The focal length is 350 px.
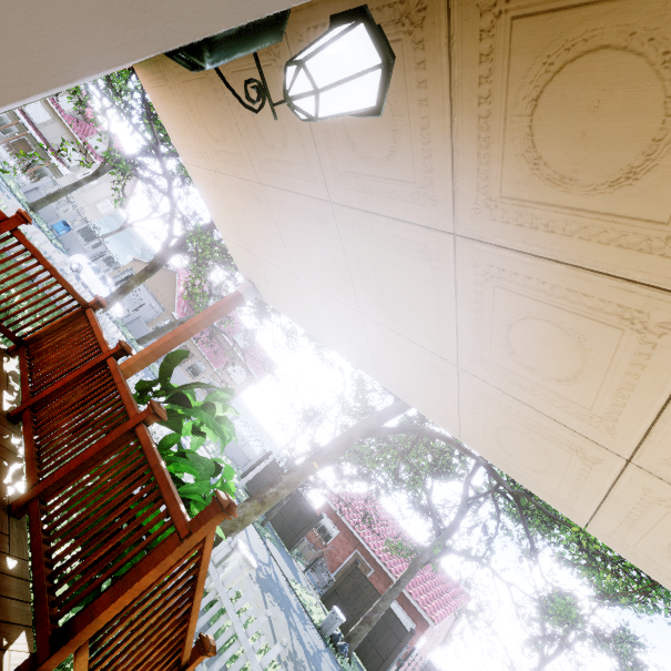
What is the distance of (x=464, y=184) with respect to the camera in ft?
5.08

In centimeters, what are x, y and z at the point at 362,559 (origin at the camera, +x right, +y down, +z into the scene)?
(177, 1492, 2330)

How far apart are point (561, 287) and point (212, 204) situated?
4.20 metres

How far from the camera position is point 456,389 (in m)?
2.61

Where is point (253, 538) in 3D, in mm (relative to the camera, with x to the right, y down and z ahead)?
(-3427, 8483, 14641)

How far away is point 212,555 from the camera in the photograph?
5227 millimetres

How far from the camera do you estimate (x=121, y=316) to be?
25.7 m

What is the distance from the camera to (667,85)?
92 centimetres

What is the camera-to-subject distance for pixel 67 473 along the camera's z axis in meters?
2.42

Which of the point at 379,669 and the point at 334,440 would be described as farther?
the point at 379,669

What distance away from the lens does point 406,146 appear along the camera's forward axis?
1.67 meters

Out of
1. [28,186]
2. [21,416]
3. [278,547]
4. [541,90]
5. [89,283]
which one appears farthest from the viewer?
[28,186]

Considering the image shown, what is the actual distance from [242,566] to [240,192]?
16.3 ft

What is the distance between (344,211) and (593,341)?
1.59 metres

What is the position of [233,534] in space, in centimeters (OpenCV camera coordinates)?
(-252, 490, 865)

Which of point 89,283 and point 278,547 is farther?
point 89,283

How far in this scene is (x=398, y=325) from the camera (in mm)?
2705

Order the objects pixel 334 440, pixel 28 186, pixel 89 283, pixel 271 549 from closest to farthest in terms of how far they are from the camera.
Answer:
pixel 334 440
pixel 271 549
pixel 89 283
pixel 28 186

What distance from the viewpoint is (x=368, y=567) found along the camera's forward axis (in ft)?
75.1

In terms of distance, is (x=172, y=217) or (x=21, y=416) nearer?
(x=21, y=416)

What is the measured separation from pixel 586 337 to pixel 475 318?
1.85 ft

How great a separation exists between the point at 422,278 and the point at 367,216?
511 mm

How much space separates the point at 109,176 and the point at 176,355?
139 feet
